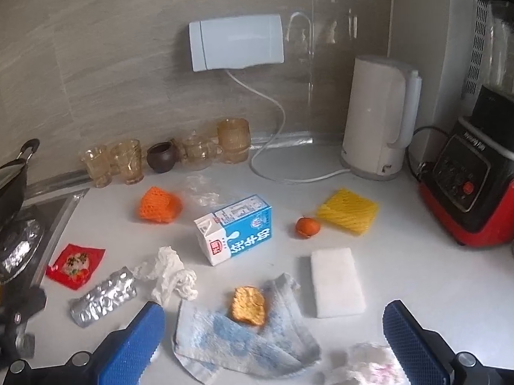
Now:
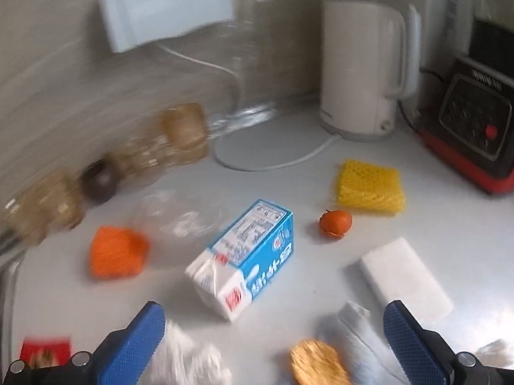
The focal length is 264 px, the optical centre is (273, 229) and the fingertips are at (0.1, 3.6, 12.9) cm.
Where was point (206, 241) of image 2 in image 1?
[213, 210]
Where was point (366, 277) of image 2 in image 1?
[310, 266]
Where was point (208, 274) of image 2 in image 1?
[205, 226]
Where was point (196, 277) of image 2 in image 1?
[197, 226]
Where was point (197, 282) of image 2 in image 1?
[198, 231]
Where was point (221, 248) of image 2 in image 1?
[219, 214]
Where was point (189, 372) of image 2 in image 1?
[172, 280]
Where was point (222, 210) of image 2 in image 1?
[235, 198]
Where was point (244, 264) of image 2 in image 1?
[227, 226]
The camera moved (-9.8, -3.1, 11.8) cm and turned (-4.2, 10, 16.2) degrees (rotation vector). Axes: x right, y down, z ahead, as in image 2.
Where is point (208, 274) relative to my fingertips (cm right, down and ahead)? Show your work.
In image 1: (205, 226)
Lens distortion: small
Without the rotation = (205, 226) rotated by (4.2, -10, -16.2) degrees = (153, 233)
Disparity in x = 153 - 208 = -55 px
Pixels from centre = 153 - 273 = -120 px
Depth = (focal length · move right - pixels from centre · move ahead) / disparity = (264 · (-9.8) - (-120) · 11.8) / (-55) = (-2587.2 - (-1416)) / (-55) = -1171.2 / (-55) = 21.3 cm
Right of the camera ≈ -5.4 cm
Down from the camera ≈ 3.7 cm
Offset = (right, down, depth) - fingertips = (-5.4, 3.7, 21.3) - (0.1, 3.6, 12.9) = (-5.5, 0.1, 8.4) cm
Between the fingers? no
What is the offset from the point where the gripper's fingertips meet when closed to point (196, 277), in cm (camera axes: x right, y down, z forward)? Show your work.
In image 1: (197, 226)
Lens distortion: small
Without the rotation = (197, 226) rotated by (4.2, -10, -16.2) degrees = (144, 236)
Disparity in x = 144 - 196 = -52 px
Pixels from centre = 144 - 273 = -129 px
Depth = (focal length · move right - pixels from centre · move ahead) / disparity = (264 · (-9.8) - (-129) · 11.8) / (-52) = (-2587.2 - (-1522.2)) / (-52) = -1065 / (-52) = 20.5 cm
Right of the camera ≈ -6.3 cm
Down from the camera ≈ 3.9 cm
Offset = (right, down, depth) - fingertips = (-6.3, 3.9, 20.5) - (0.1, 3.6, 12.9) = (-6.4, 0.3, 7.6) cm
Between the fingers? no
